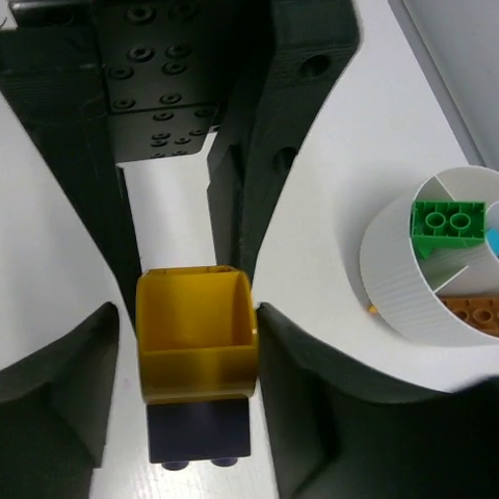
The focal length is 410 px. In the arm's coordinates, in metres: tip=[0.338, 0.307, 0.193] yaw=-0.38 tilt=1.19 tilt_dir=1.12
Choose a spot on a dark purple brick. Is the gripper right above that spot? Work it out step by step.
Dark purple brick: at (197, 438)
Spot straight below the gripper: (185, 316)
Offset right in the picture ≈ 0.002 m
Offset up in the picture ≈ -0.039 m
Picture right, in the arm's axes = (cos(yaw), sin(yaw)) = (cos(-0.38), sin(-0.38)) = (0.929, -0.371)
Picture up, in the arm's axes = (-sin(yaw), cos(yaw)) = (0.371, 0.929)
Move = offset right × picture right + offset up × picture up = 0.002 × (0.929, -0.371) + (-0.039) × (0.371, 0.929) = (-0.013, -0.037) m
Target = tip + move = (0.338, 0.307) + (-0.013, -0.037) = (0.325, 0.270) m
Length of the move = √((-0.013)² + (-0.037)²) = 0.039 m
Lined up (within 0.02 m)? 0.039 ≥ 0.02, so no
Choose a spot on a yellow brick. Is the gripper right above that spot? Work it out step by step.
Yellow brick: at (197, 323)
Spot straight below the gripper: (185, 316)
Offset right in the picture ≈ -0.001 m
Offset up in the picture ≈ -0.007 m
Picture right, in the arm's axes = (cos(yaw), sin(yaw)) = (cos(-0.38), sin(-0.38)) = (0.929, -0.371)
Picture up, in the arm's axes = (-sin(yaw), cos(yaw)) = (0.371, 0.929)
Move = offset right × picture right + offset up × picture up = -0.001 × (0.929, -0.371) + (-0.007) × (0.371, 0.929) = (-0.004, -0.006) m
Target = tip + move = (0.338, 0.307) + (-0.004, -0.006) = (0.334, 0.301) m
Length of the move = √((-0.004)² + (-0.006)²) = 0.007 m
Lined up (within 0.02 m)? 0.007 < 0.02, so yes
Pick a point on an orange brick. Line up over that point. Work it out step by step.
Orange brick: at (482, 313)
Spot straight below the gripper: (185, 316)
Offset right in the picture ≈ 0.264 m
Offset up in the picture ≈ 0.033 m
Picture right, in the arm's axes = (cos(yaw), sin(yaw)) = (cos(-0.38), sin(-0.38)) = (0.929, -0.371)
Picture up, in the arm's axes = (-sin(yaw), cos(yaw)) = (0.371, 0.929)
Move = offset right × picture right + offset up × picture up = 0.264 × (0.929, -0.371) + 0.033 × (0.371, 0.929) = (0.257, -0.067) m
Target = tip + move = (0.338, 0.307) + (0.257, -0.067) = (0.595, 0.240) m
Length of the move = √(0.257² + (-0.067)²) = 0.266 m
Lined up before the move (within 0.02 m)? 0.266 ≥ 0.02, so no
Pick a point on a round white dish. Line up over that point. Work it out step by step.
Round white dish: at (394, 282)
Spot straight below the gripper: (185, 316)
Offset right in the picture ≈ 0.196 m
Offset up in the picture ≈ 0.059 m
Picture right, in the arm's axes = (cos(yaw), sin(yaw)) = (cos(-0.38), sin(-0.38)) = (0.929, -0.371)
Picture up, in the arm's axes = (-sin(yaw), cos(yaw)) = (0.371, 0.929)
Move = offset right × picture right + offset up × picture up = 0.196 × (0.929, -0.371) + 0.059 × (0.371, 0.929) = (0.204, -0.018) m
Target = tip + move = (0.338, 0.307) + (0.204, -0.018) = (0.542, 0.289) m
Length of the move = √(0.204² + (-0.018)²) = 0.205 m
Lined up before the move (within 0.02 m)? 0.205 ≥ 0.02, so no
